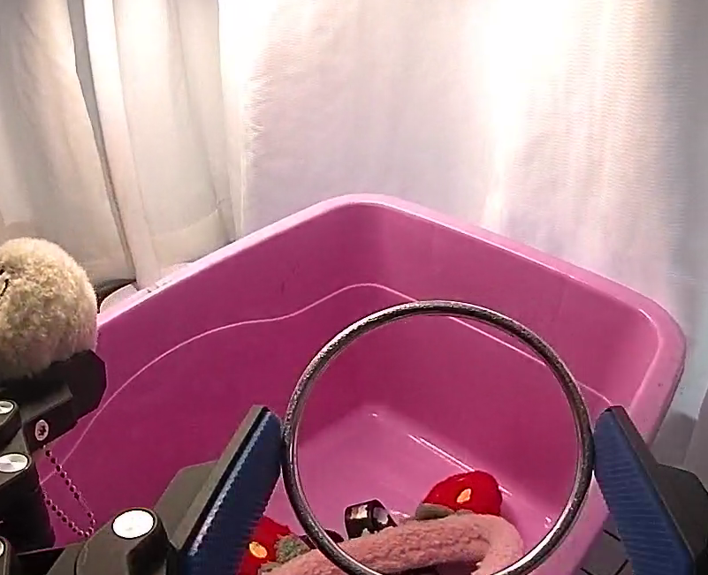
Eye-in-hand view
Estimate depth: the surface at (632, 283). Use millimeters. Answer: The depth is 268 millimeters.
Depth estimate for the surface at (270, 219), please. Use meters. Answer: That's 0.42 meters.
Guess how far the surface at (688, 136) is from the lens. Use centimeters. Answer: I'd estimate 20 centimeters.
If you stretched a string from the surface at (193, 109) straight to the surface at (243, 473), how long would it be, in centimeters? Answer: Just about 57 centimeters.
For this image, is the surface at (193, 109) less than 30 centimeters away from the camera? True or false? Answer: False.
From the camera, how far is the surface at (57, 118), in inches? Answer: Looks like 18 inches.
